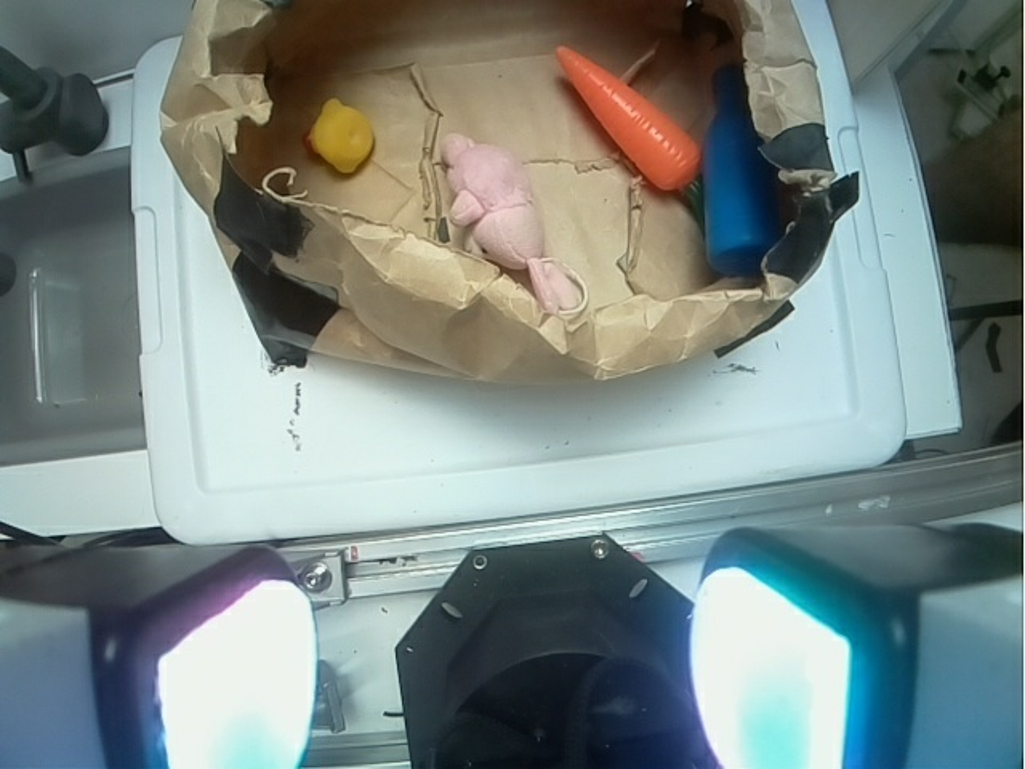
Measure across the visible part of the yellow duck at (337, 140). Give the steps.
True size ≈ 3.2 cm
Edges: (323, 159), (359, 112)
Size in pixels = √((359 - 323)² + (159 - 112)²) = 59 px
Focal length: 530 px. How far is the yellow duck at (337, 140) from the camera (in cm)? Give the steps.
Distance = focal length · true size / size in pixels = 530 · 3.2 / 59 = 28.7 cm
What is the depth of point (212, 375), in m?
0.289
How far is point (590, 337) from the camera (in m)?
0.169
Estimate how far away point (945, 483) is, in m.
0.282
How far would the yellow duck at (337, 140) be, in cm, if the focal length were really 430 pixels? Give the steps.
Distance = focal length · true size / size in pixels = 430 · 3.2 / 59 = 23.3 cm
